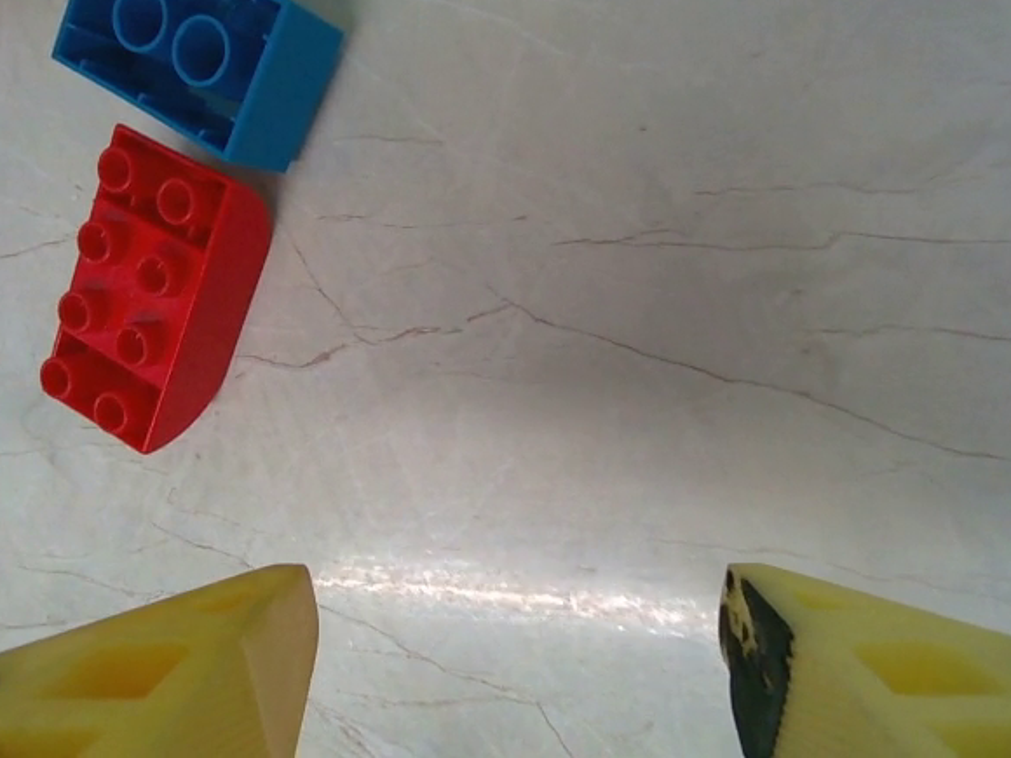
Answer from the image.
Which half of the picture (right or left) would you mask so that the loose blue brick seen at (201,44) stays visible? Right.
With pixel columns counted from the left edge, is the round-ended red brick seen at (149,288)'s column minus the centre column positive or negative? Negative.
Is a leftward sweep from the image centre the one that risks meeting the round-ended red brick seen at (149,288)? Yes.
